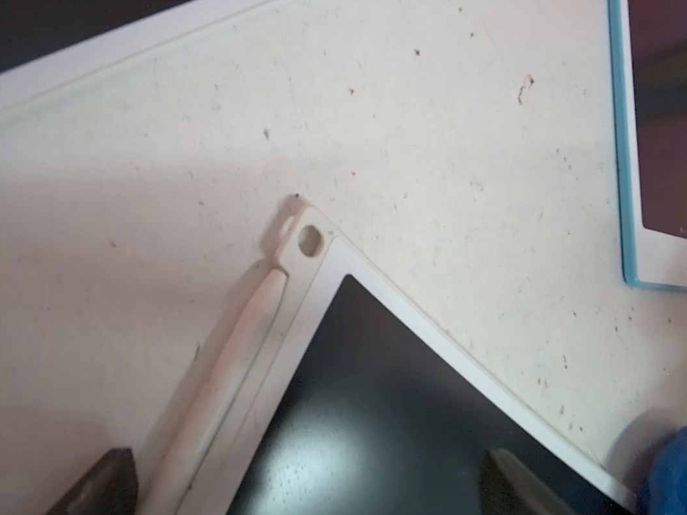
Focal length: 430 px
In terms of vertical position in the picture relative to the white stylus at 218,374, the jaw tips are further down.
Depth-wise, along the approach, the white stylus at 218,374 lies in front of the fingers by 2cm.
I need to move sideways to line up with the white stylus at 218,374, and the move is 2cm to the left.
